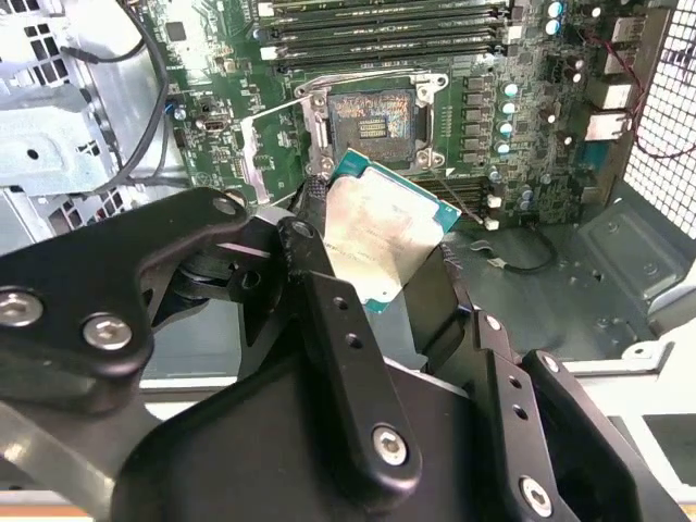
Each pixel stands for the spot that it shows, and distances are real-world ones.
The spot at pixel (181, 179) and the spot at pixel (472, 149) sit about 22.8 cm from each other.
Of the spot at pixel (73, 356) and the spot at pixel (472, 149), the lower depth value goes to the spot at pixel (73, 356).
The Euclidean distance from the spot at pixel (277, 182) to the spot at pixel (526, 134) measures 18.5 cm.
The camera is separated from the spot at pixel (442, 107) by 29.5 cm.
The range from the camera to the spot at pixel (181, 179) is 34.8 cm.
As the crow flies, the spot at pixel (442, 107) to the spot at pixel (651, 375) is 20.5 cm.
